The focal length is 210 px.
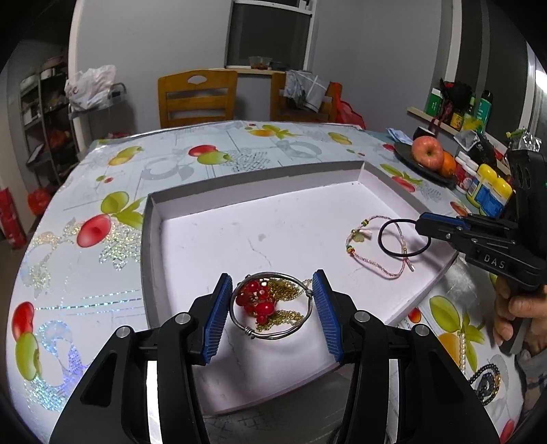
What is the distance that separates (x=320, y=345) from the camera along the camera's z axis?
12.8 centimetres

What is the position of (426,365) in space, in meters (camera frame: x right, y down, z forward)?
(0.050, 0.046, 0.043)

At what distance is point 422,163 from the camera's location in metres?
0.38

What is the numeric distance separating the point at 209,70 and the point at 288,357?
1.17 metres

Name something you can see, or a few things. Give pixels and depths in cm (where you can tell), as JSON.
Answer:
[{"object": "grey tray", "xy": [256, 186], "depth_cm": 23.4}, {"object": "hair tie", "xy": [388, 248]}, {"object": "pearl strand", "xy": [462, 352]}, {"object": "silver wire bangle", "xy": [239, 324]}]

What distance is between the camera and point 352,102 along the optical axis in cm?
123.7

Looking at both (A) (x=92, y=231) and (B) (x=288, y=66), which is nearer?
(A) (x=92, y=231)

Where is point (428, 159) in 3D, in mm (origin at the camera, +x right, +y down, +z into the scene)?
(350, -150, 364)

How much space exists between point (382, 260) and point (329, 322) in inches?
5.61

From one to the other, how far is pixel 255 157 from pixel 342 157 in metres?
0.18

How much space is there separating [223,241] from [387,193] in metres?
0.23

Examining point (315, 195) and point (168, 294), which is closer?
point (168, 294)

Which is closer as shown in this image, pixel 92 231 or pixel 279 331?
pixel 279 331

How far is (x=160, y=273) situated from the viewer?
5.90 inches

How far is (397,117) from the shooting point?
938 mm

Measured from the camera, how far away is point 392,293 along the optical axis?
0.540 feet

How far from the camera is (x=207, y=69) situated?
0.88 meters

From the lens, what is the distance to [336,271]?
0.18m
